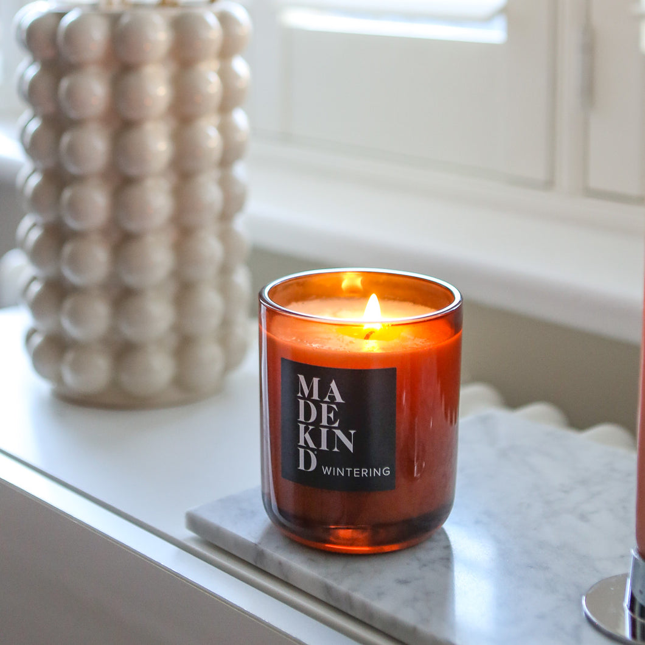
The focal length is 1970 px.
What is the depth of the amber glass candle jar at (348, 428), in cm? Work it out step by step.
Endpoints: (360, 268), (360, 553)
Actual span ≈ 11.6 cm
Span in pixels = 553 - 268 = 285 px
Distance from the camera = focal length × actual span / span in pixels = 1970 × 11.6 / 285 = 80.2 cm
